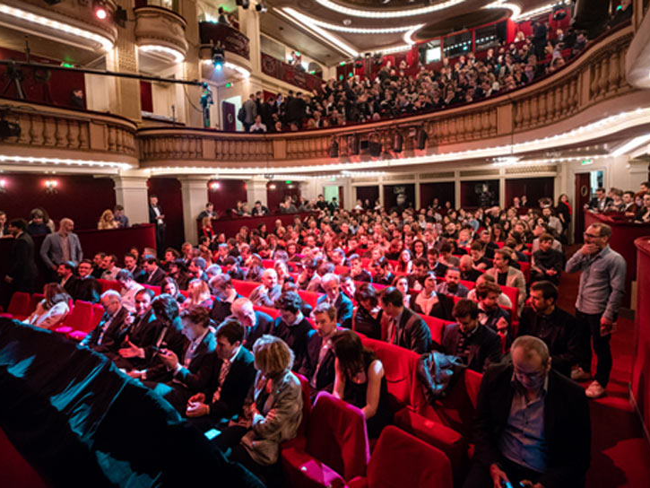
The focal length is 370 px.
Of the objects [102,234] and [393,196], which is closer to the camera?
[102,234]

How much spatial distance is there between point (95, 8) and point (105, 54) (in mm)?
1405

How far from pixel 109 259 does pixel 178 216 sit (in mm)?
8159

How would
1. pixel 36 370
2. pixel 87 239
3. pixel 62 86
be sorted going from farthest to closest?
1. pixel 62 86
2. pixel 87 239
3. pixel 36 370

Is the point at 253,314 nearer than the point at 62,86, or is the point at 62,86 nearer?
the point at 253,314

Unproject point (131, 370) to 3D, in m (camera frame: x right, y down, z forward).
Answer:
(-1.79, 1.17, 3.46)

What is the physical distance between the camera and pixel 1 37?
10.0 metres

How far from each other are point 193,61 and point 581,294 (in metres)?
14.1

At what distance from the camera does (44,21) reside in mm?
9281

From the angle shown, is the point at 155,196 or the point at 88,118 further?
the point at 155,196

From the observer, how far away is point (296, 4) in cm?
1661

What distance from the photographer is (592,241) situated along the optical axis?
349 cm

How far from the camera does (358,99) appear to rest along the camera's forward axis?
1267 cm

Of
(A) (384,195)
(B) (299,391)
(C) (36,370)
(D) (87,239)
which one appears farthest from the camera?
(A) (384,195)

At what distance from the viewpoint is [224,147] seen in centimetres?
1175

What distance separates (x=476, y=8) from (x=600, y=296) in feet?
62.6

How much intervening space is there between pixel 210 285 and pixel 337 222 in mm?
8247

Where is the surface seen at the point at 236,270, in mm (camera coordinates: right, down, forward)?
(-1433, 427, 6041)

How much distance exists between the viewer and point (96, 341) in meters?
4.01

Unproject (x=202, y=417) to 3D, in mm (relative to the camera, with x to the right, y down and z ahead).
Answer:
(-851, 1202, 2593)

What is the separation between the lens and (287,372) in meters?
2.26

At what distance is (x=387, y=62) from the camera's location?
66.4 ft

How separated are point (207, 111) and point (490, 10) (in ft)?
48.8
